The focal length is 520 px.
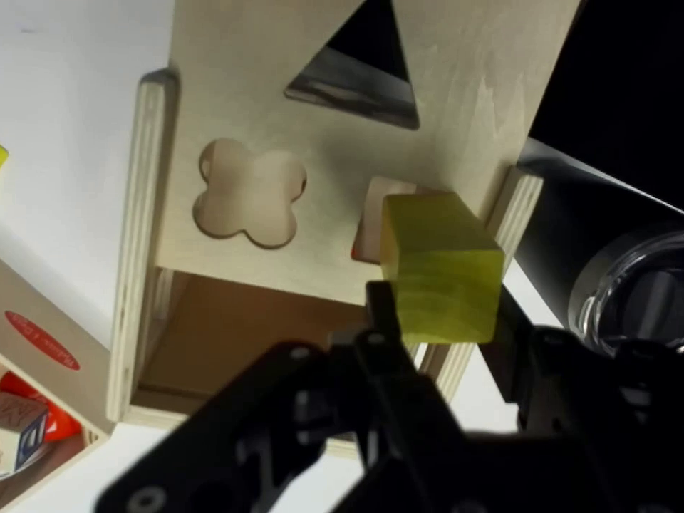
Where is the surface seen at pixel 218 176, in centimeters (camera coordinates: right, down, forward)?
(-4.7, -3.1, 20.0)

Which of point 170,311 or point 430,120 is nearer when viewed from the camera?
point 430,120

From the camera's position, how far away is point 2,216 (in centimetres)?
32.6

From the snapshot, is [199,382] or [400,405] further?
[199,382]

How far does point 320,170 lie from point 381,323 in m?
0.08

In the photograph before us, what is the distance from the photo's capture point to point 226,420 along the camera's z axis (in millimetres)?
97

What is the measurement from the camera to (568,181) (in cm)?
27.8

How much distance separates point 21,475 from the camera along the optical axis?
35.6cm

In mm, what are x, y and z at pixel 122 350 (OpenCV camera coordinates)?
(-88, 38, 209)

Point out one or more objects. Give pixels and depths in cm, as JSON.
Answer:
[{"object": "yellow rectangular block", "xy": [441, 273], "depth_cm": 14.1}]

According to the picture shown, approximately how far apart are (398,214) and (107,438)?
0.26 meters

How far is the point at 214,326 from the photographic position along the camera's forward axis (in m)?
0.28

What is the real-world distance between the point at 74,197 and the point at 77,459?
166 millimetres

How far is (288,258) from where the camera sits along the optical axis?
0.21m

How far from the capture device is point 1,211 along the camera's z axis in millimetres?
324

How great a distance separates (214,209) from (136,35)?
146mm

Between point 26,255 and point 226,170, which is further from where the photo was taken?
point 26,255

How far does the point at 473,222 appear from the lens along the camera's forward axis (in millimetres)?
162
